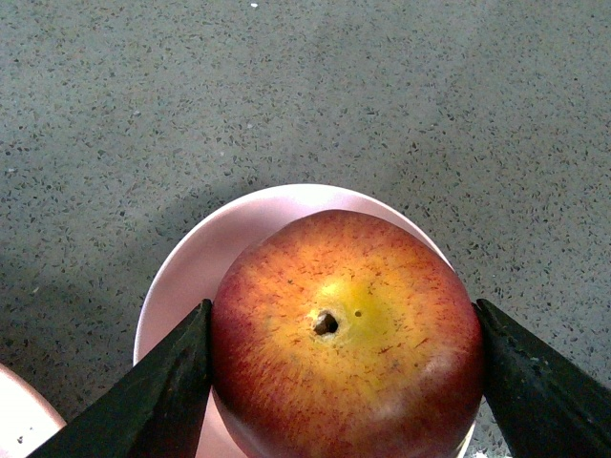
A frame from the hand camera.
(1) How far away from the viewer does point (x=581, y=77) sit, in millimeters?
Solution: Point (x=581, y=77) sits about 264 millimeters away.
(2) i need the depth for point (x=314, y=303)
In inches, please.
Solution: 3.3 inches, roughly.
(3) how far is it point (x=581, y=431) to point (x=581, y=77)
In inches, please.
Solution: 11.3 inches
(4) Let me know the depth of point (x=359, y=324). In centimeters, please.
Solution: Estimated at 8.1 centimeters.
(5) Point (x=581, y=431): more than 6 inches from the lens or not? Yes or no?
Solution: No
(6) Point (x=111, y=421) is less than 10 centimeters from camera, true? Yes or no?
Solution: Yes
